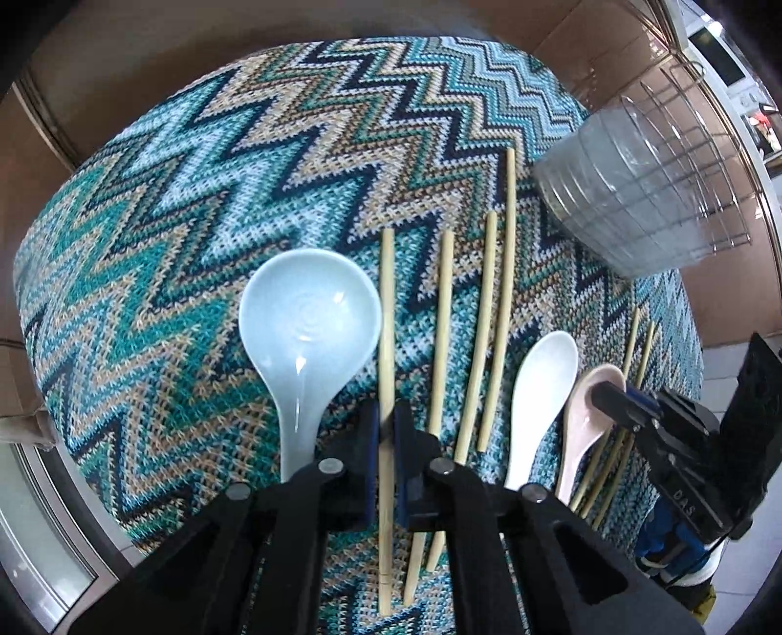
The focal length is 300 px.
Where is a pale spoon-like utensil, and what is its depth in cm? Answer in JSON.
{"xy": [311, 307], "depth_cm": 10.2}
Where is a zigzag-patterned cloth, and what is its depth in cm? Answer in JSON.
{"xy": [318, 144], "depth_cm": 12.9}
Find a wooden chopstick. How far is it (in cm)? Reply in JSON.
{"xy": [576, 499], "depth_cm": 14.7}
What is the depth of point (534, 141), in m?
0.190
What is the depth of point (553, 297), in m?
0.163
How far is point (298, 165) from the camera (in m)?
0.125
